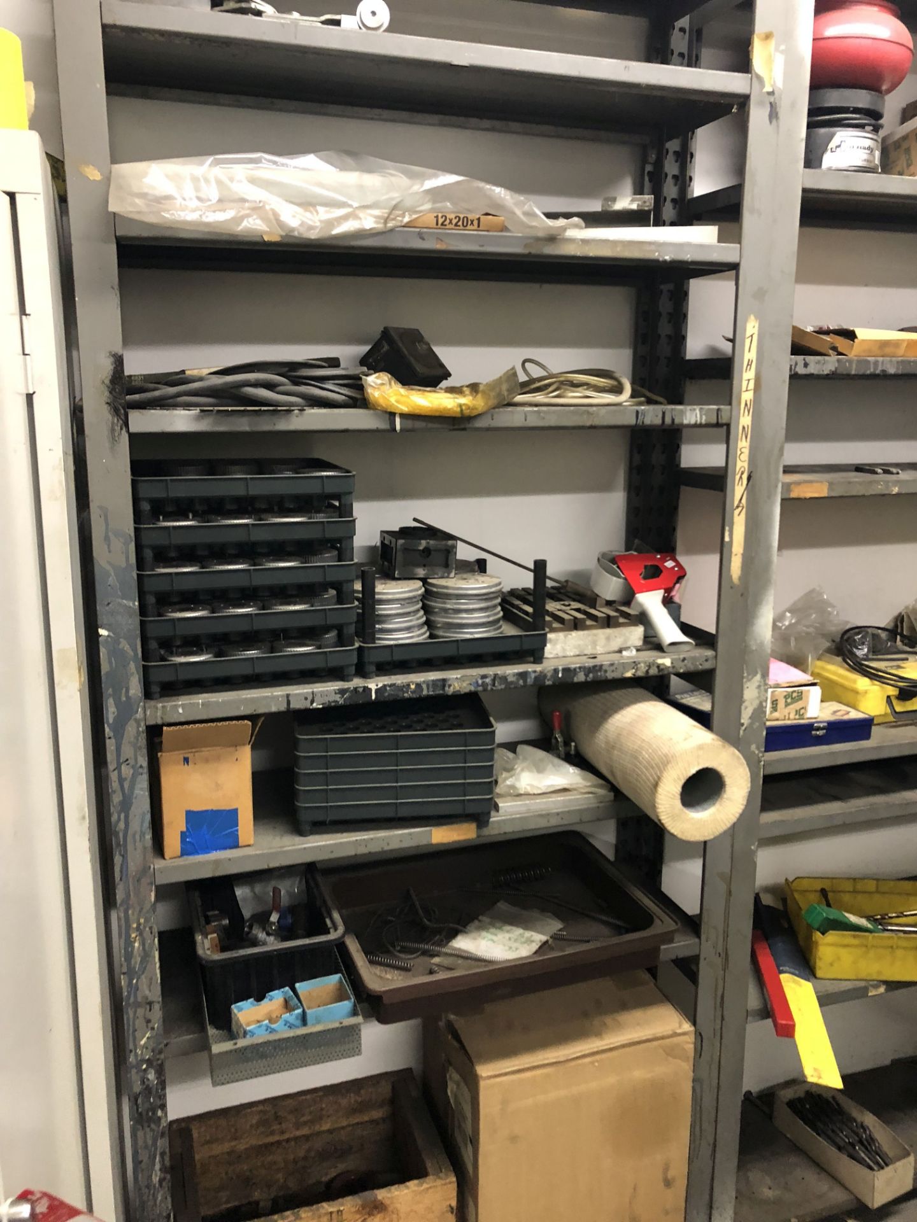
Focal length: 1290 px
How far back from the lens is the stacked compartment tray at (244,566)?
=> 188 cm
How far does the clear plastic bag at (307,196) lie from the point of view of this shot?
=> 175 cm
What's the spatial distance between the stacked compartment tray at (244,566) and the yellow plastic bag at (439,396)?
=> 38 cm
By what amount is the brown plastic tray at (472,901) deeper than the yellow plastic bag at (439,396)?
=> 46 cm
